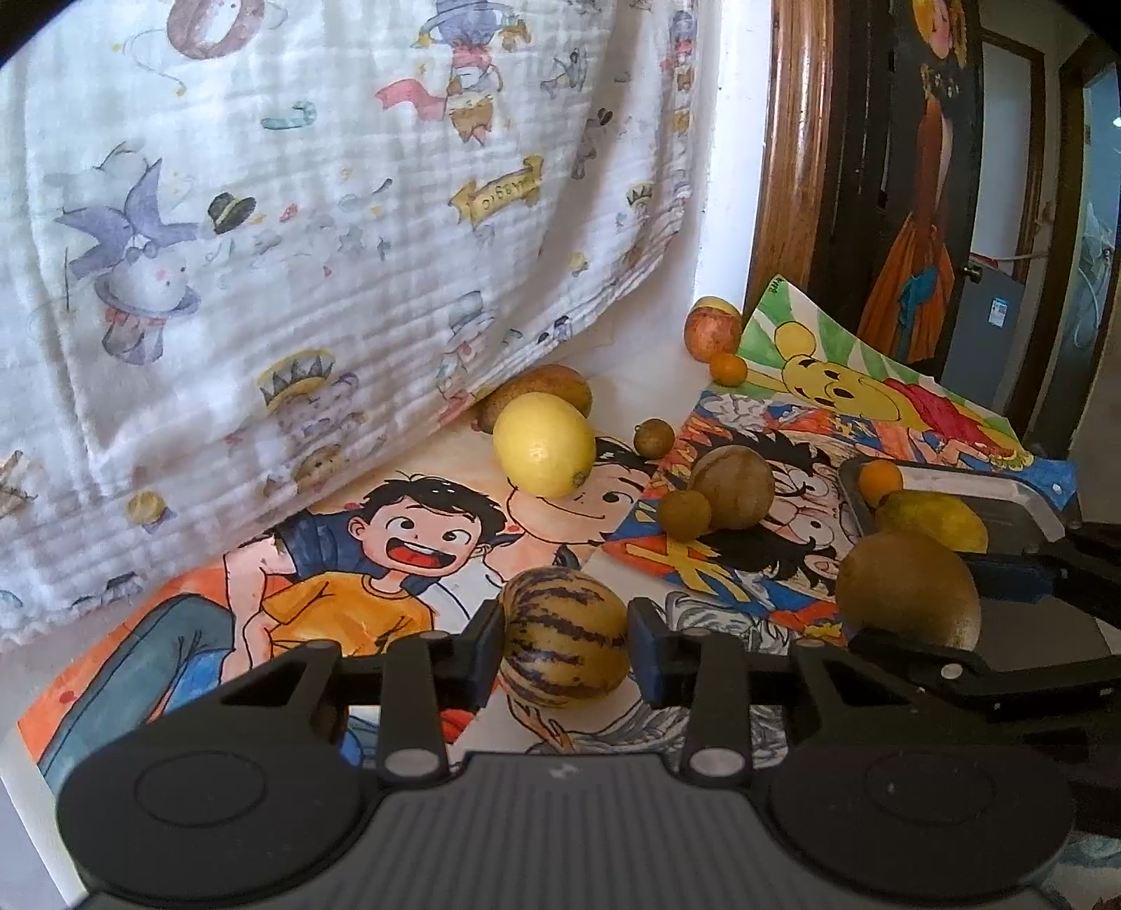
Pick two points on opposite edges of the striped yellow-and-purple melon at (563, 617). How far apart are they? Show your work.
Actual span: about 4.1 cm
Edge pixels: (563, 567), (564, 706)
Apparent span = sqrt((564 - 563)^2 + (706 - 567)^2) = 139 px
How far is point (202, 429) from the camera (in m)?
0.15
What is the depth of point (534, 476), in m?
0.27
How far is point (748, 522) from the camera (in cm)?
27.2
